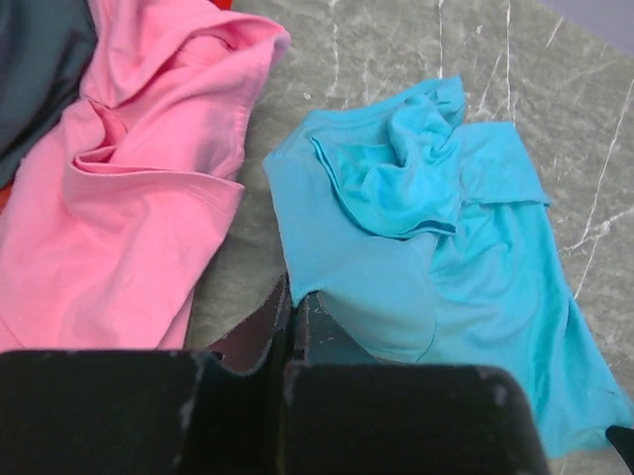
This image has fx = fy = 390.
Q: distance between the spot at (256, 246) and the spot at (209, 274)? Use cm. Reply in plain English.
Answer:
distance from the spot at (256, 246) to the spot at (209, 274) is roughly 4.6 cm
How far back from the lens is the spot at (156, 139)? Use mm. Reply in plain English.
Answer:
The spot at (156, 139) lies at roughly 246 mm from the camera.
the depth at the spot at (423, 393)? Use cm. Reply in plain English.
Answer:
The range from the camera to the spot at (423, 393) is 3.2 cm.
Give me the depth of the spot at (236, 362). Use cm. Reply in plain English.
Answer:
The spot at (236, 362) has a depth from the camera of 7.1 cm.
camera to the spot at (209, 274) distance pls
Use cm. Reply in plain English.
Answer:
The distance from the camera to the spot at (209, 274) is 32.7 cm.
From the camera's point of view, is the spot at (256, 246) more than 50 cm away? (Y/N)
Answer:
N
